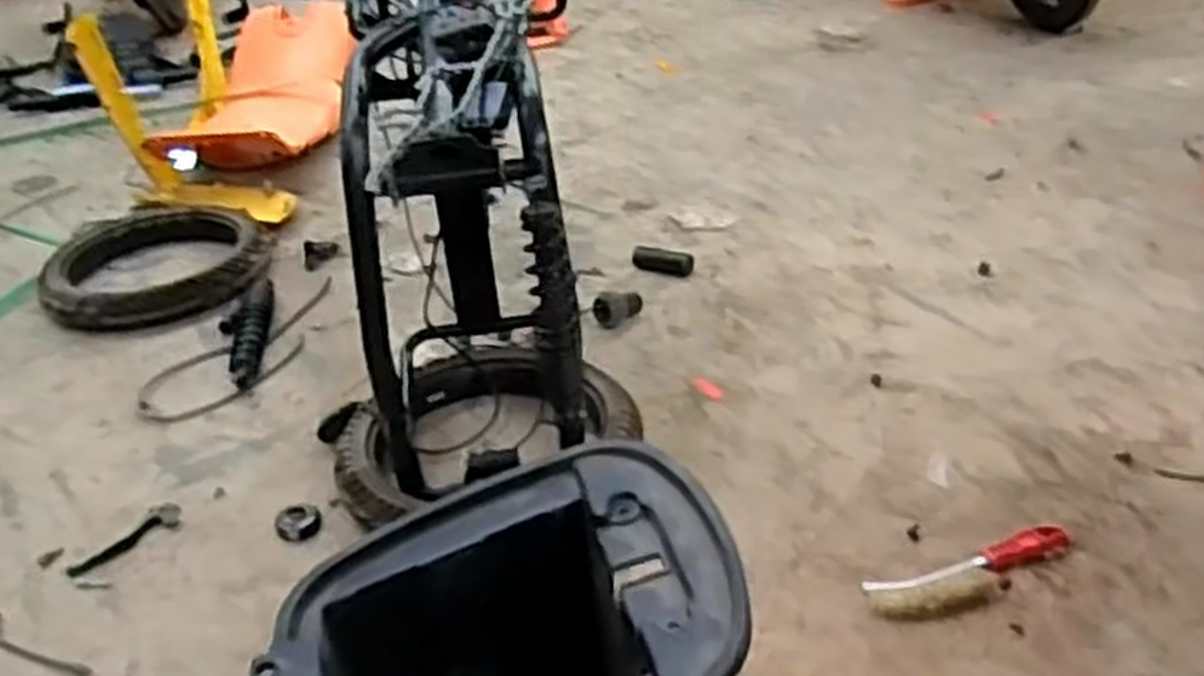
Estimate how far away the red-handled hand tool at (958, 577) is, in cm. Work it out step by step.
Opposite edges: (871, 608), (1072, 542)
Actual span across the view ~ 21.7 cm
Span in the image = sqrt((1072 - 871)**2 + (608 - 542)**2) = 212 px
Focal length ~ 1070 px
Distance = focal length * actual span / span in the image = 1070 * 21.7 / 212 = 109.5 cm
